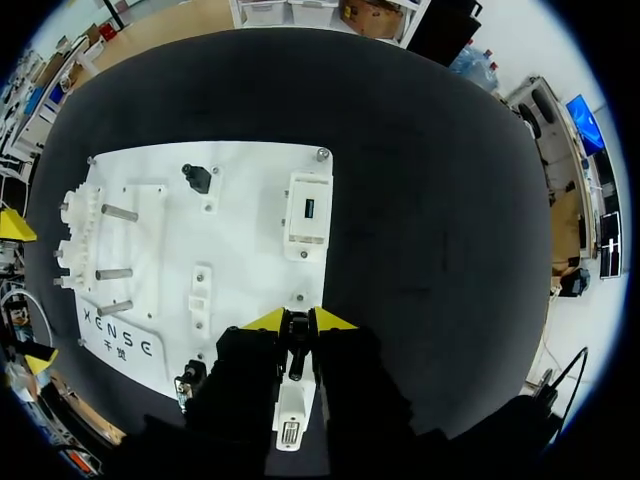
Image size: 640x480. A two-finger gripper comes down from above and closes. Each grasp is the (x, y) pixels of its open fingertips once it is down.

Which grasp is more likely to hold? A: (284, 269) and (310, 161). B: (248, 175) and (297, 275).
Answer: A

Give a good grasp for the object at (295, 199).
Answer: [[271, 211], [342, 215]]

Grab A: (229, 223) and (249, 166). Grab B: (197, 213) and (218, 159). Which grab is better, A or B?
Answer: B

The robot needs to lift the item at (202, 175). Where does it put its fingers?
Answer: [[185, 206], [228, 163]]

